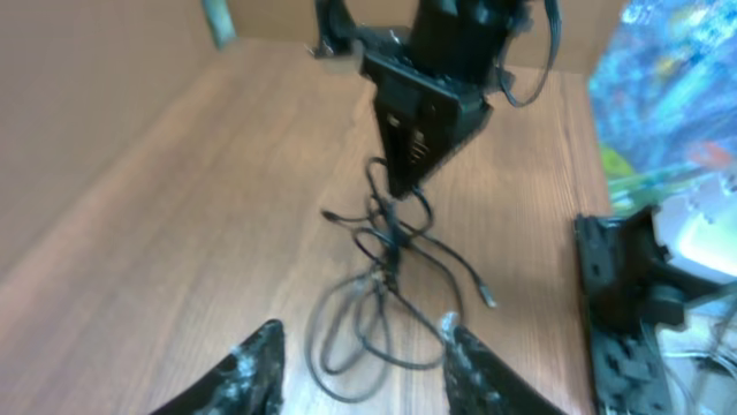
- Compute the depth of the spot at pixel column 632, row 394 in camera coordinates. Roughly is fine.
- Approximately 0.37 metres
- Compute the depth of the spot at pixel column 547, row 293 in camera coordinates. Roughly is fine.
- Approximately 0.47 metres
- Compute the depth of the spot at pixel column 527, row 214 in camera coordinates. Roughly is fine.
- Approximately 0.54 metres
- Compute the depth of the spot at pixel column 705, row 187 in camera coordinates. Roughly is fine.
- Approximately 0.29 metres
- Compute the depth of the spot at pixel column 440, row 73 in camera coordinates. Roughly is fine.
- Approximately 0.21 metres
- Compute the depth of the spot at pixel column 645, row 99 in camera coordinates. Roughly is fine.
- Approximately 0.79 metres
- Where along the depth axis is the spot at pixel column 661, row 379, counting from the camera? Roughly is fine.
- Approximately 0.37 metres
